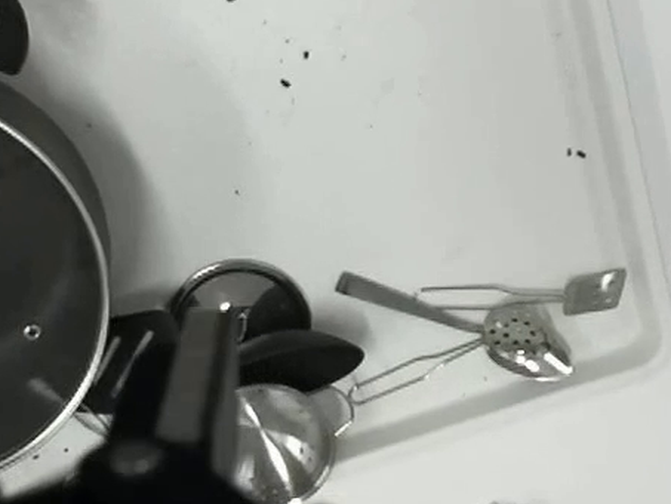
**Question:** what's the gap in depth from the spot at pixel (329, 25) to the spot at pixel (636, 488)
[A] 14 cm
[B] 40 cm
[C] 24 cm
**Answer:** A

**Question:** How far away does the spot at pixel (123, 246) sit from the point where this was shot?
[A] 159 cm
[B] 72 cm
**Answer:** B

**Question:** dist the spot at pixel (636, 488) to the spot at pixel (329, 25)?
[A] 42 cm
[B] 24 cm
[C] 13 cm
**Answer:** A

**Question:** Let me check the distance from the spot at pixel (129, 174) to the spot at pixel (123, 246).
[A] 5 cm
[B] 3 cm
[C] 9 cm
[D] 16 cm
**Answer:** A

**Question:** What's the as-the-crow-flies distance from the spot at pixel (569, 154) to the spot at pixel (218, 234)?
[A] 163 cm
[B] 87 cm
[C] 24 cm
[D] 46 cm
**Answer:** C

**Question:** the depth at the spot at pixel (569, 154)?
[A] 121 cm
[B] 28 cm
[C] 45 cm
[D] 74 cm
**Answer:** D

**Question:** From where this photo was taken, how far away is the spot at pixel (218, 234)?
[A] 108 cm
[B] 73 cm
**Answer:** B

